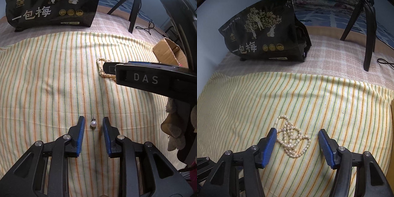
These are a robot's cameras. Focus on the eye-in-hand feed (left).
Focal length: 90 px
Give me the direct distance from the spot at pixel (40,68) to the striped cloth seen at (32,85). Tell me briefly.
About 3.1 cm.
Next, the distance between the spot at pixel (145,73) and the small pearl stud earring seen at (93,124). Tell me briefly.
approx 9.4 cm
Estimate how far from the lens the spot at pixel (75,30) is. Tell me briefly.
17.2 cm from the camera.
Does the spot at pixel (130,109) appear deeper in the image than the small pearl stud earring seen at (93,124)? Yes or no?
yes
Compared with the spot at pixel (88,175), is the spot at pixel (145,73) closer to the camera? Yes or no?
yes
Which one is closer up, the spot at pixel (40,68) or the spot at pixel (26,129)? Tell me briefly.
Looks like the spot at pixel (26,129).
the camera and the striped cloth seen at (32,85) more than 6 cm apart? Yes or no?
yes
